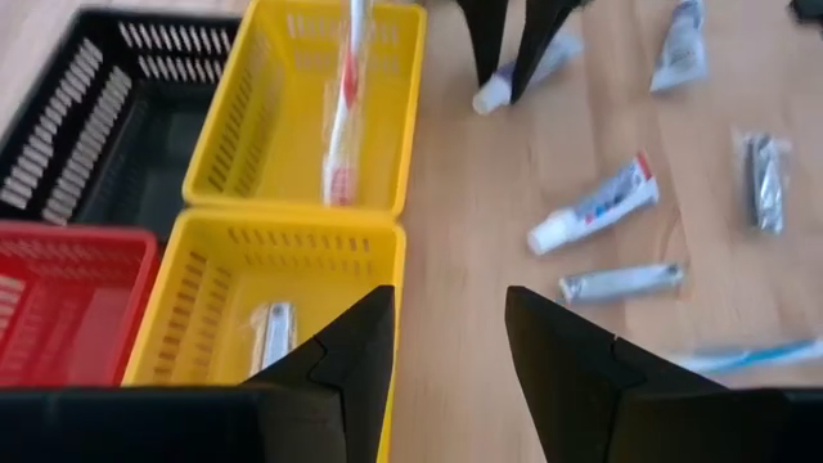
If the small tube near (626, 193) were slid straight up to the top edge of the photo, would it still be in the left half?
[A] yes
[B] no
-> B
If only the small tube near (626, 193) can be moved, which way, right or left, should it go in the camera image to line up with the gripper?
[A] left
[B] right
-> A
